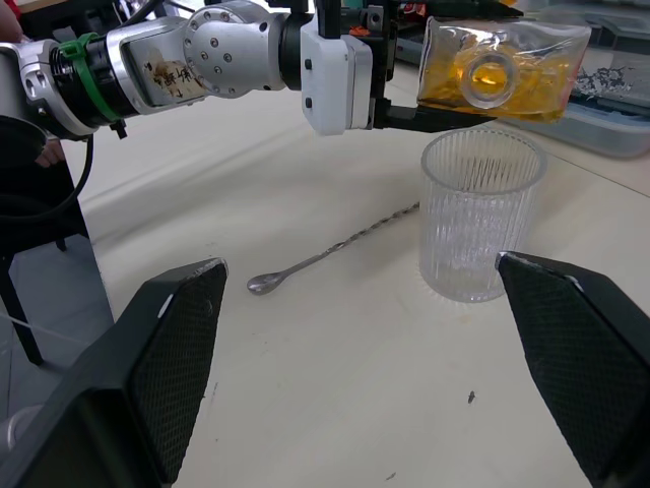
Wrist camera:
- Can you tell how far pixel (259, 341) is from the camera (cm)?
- 26.3 centimeters
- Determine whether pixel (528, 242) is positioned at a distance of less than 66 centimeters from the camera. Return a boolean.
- True
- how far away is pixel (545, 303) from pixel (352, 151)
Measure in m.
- 0.344 meters
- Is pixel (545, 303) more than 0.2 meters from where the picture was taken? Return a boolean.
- False
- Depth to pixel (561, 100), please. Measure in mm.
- 207 millimeters
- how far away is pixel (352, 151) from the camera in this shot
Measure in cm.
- 40.9 centimeters
